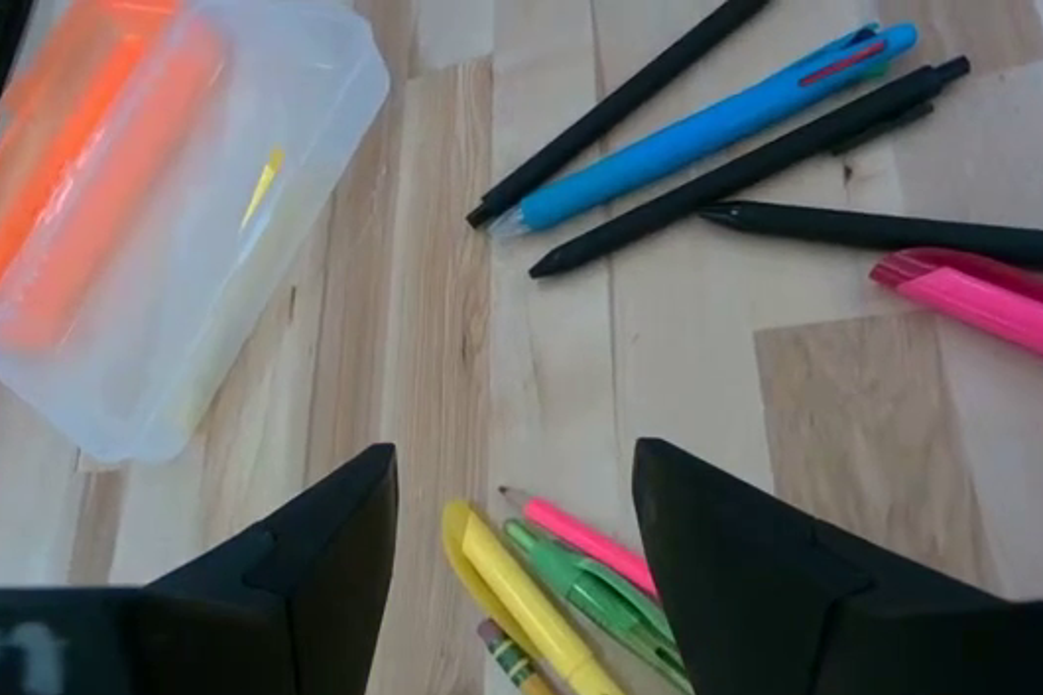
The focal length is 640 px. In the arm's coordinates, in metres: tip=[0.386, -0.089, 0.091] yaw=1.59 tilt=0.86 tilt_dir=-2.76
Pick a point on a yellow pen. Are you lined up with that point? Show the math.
Yellow pen: at (512, 591)
Going straight down, the gripper lands at: (618, 549)
Gap right in the image ≈ -0.032 m
Gap up in the image ≈ -0.010 m
Image right, in the arm's axes = (cos(yaw), sin(yaw)) = (cos(1.59), sin(1.59)) = (-0.019, 1.000)
Image up, in the arm's axes = (-sin(yaw), cos(yaw)) = (-1.000, -0.019)
Move = gap right × image right + gap up × image up = -0.032 × (-0.019, 1.000) + (-0.010) × (-1.000, -0.019) = (0.011, -0.032) m
Target = tip + move = (0.386, -0.089) + (0.011, -0.032) = (0.397, -0.121) m
Length of the move = √(0.011² + (-0.032)²) = 0.034 m
Lined up (within 0.02 m)? 0.034 ≥ 0.02, so no
